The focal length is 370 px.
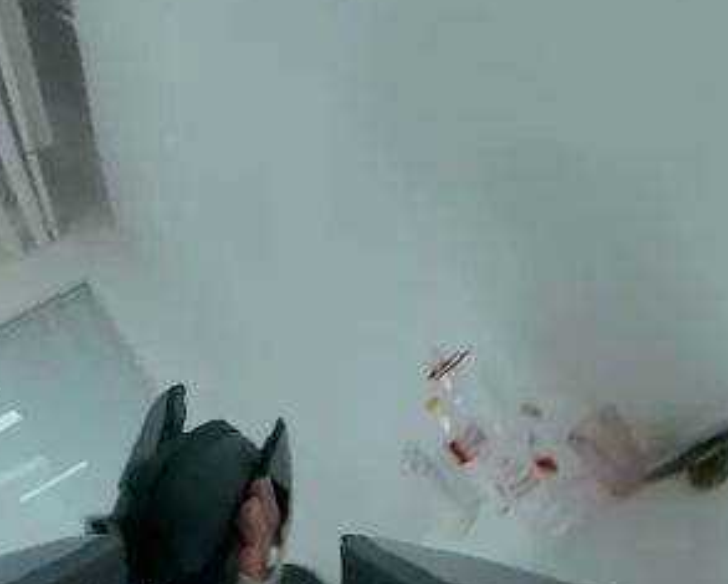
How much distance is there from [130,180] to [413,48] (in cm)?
134.7

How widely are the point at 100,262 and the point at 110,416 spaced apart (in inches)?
34.06

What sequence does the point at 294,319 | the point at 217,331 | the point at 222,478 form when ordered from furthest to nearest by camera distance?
the point at 217,331, the point at 294,319, the point at 222,478

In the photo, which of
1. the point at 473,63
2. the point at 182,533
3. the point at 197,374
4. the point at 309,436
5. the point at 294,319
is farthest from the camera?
the point at 197,374

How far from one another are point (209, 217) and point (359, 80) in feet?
2.10

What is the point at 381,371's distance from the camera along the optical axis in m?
0.76

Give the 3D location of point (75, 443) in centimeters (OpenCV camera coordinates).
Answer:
(-116.2, 61.5, 115.9)

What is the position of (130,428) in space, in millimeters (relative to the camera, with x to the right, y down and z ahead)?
(-962, 571, 1304)

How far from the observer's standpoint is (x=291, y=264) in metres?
0.84

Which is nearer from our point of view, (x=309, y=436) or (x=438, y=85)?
(x=438, y=85)

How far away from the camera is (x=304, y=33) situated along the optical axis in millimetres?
549

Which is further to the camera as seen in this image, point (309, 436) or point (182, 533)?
point (309, 436)

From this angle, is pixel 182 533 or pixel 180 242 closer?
pixel 182 533

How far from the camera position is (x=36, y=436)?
109.0 centimetres

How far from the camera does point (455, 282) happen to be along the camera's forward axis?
1.897ft

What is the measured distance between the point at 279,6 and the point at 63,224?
75.78 inches

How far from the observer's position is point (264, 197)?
804mm

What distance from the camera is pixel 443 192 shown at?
53.5 centimetres

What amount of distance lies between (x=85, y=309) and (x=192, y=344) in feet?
1.96

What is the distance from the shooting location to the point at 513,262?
1.679 feet

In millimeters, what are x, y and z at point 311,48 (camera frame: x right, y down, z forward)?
(-59, -379, 555)

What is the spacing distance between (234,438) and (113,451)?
4.876ft

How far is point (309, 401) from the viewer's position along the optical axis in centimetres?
100.8
